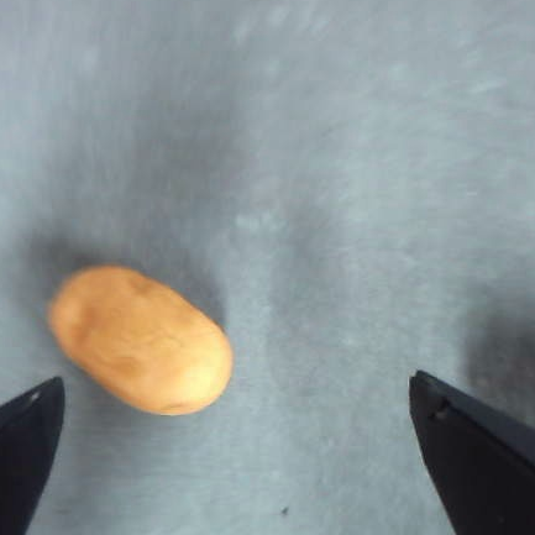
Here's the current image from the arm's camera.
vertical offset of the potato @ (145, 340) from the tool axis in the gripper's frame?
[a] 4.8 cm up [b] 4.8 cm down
b
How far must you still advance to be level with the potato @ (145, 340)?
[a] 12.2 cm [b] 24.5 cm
a
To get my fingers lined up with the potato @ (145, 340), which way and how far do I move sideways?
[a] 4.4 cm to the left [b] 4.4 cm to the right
a
